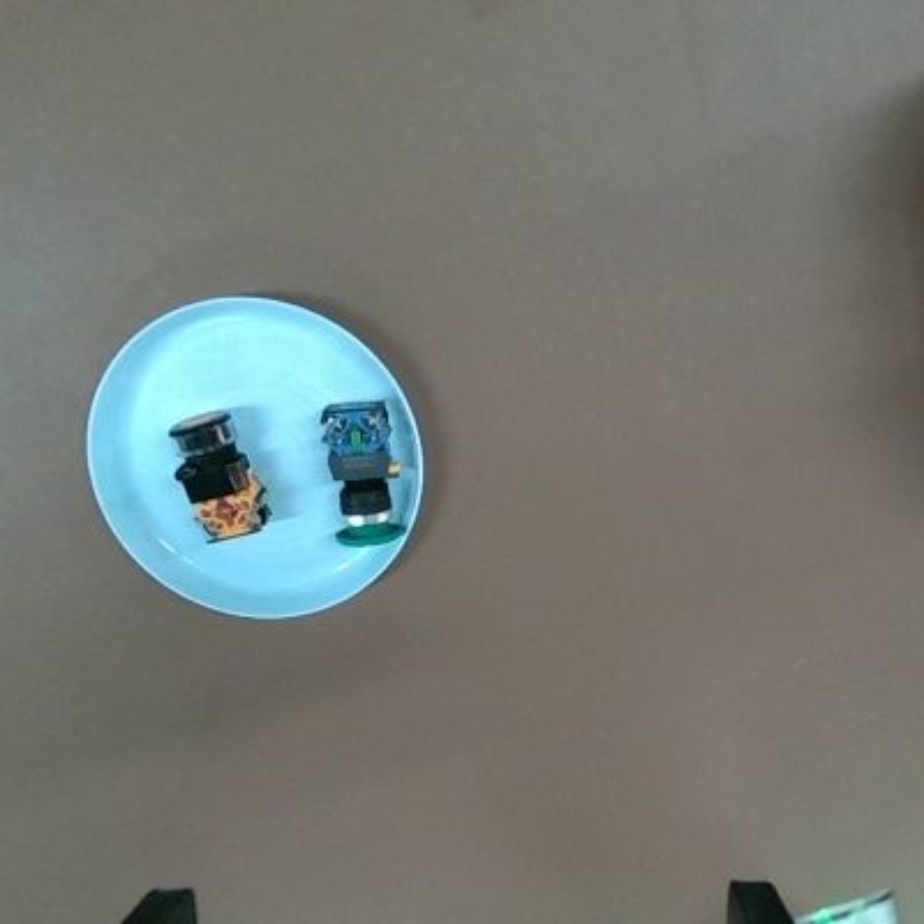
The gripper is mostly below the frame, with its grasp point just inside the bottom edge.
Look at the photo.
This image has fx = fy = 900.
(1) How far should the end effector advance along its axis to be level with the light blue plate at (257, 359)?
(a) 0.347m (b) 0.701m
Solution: a
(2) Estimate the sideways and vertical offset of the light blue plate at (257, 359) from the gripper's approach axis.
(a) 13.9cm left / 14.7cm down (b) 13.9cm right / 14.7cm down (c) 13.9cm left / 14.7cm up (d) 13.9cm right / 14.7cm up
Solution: c
